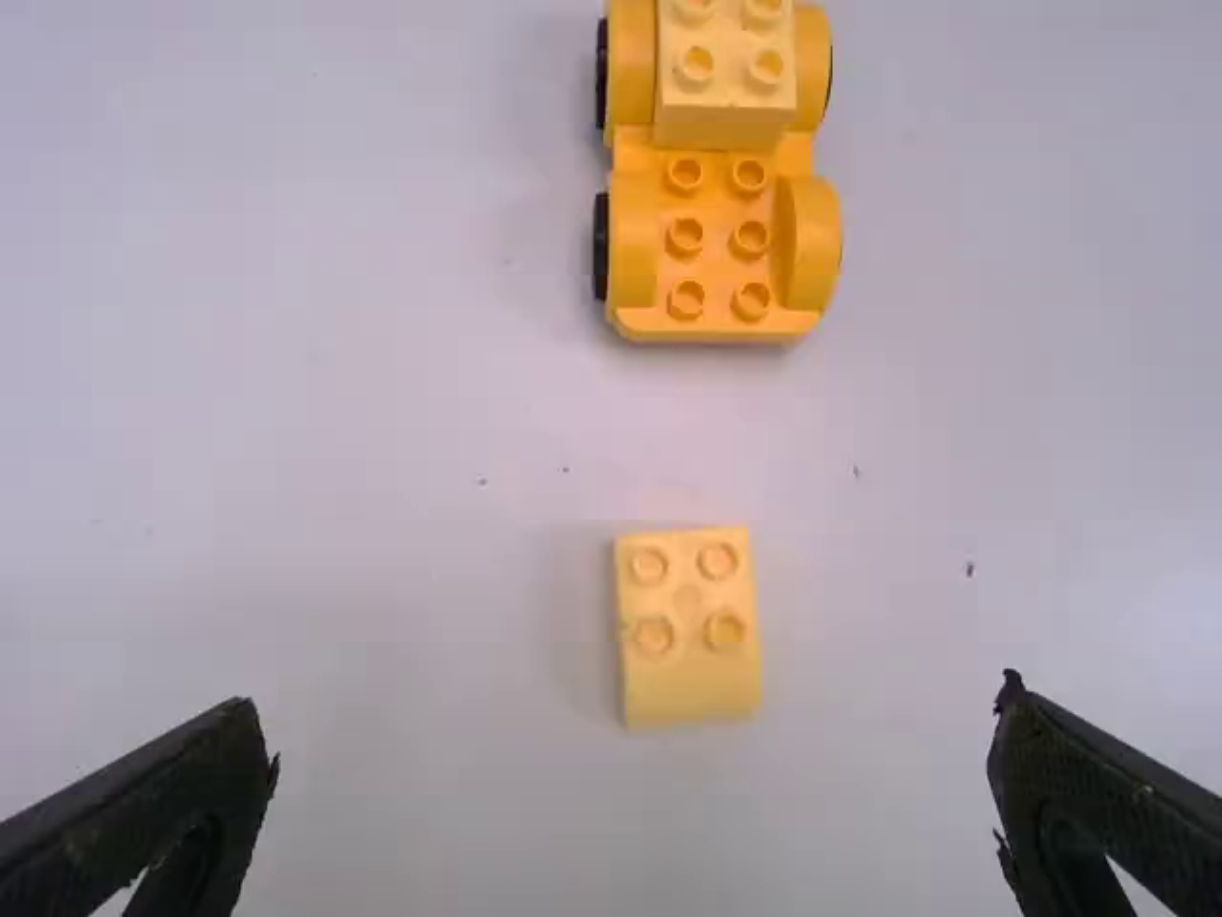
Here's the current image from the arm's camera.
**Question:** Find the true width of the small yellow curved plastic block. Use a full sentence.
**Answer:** Side to side, the width of the small yellow curved plastic block is about 1.3 in.

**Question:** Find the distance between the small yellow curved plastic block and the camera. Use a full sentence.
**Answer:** In camera coordinates, the small yellow curved plastic block has a depth of 6.8 in.

